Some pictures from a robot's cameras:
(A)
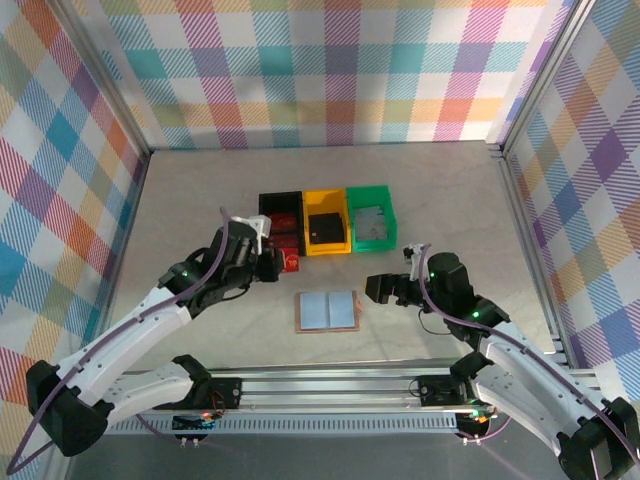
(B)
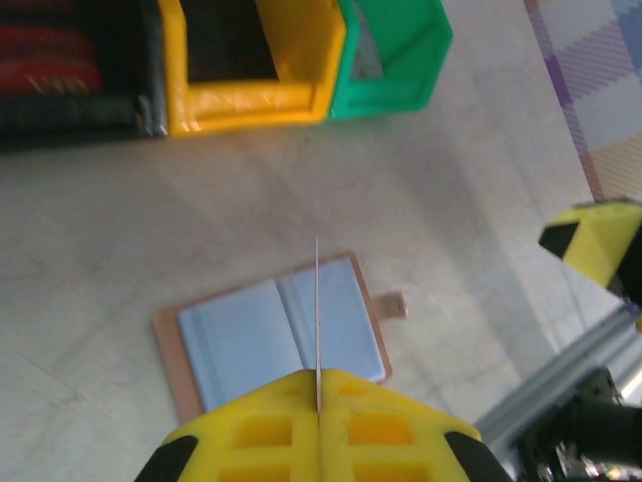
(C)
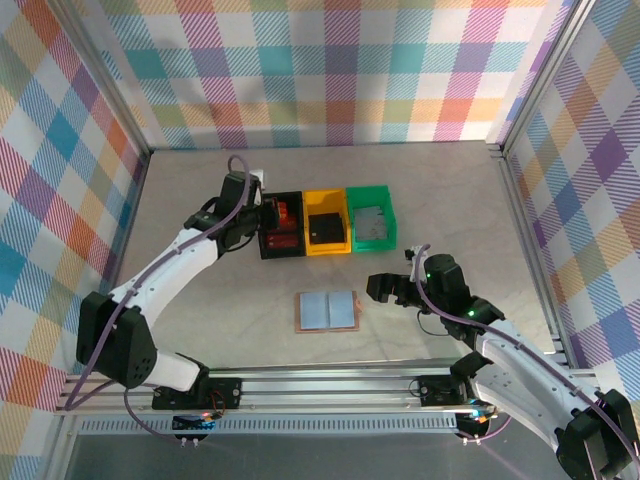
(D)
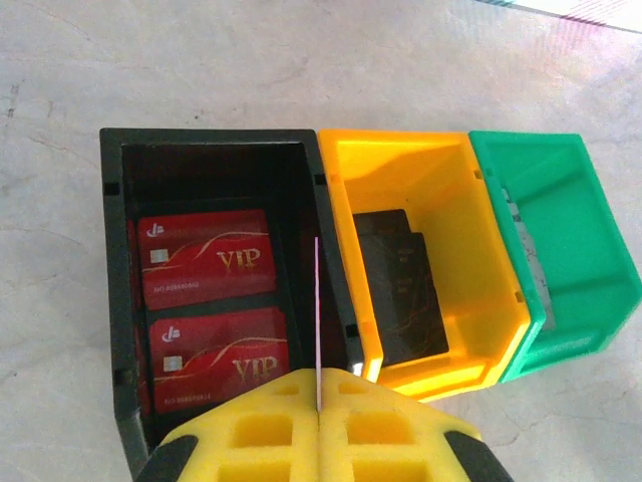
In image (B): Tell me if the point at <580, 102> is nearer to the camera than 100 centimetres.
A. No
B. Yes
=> B. Yes
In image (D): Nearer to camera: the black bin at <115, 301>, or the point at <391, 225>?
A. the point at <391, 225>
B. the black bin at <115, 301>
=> B. the black bin at <115, 301>
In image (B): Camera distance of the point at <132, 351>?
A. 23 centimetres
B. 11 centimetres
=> A. 23 centimetres
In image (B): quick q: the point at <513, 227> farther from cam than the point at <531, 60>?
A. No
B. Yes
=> A. No
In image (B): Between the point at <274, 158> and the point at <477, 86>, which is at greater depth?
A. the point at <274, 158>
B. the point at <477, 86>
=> B. the point at <477, 86>
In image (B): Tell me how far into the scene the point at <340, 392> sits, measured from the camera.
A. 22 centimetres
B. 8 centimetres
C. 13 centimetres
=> B. 8 centimetres
